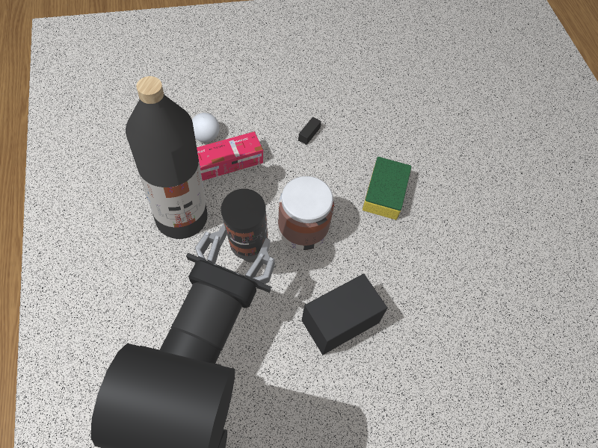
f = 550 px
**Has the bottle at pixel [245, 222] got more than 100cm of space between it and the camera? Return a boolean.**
false

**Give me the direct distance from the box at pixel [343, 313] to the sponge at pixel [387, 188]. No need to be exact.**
about 26cm

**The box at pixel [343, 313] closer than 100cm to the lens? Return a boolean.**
true

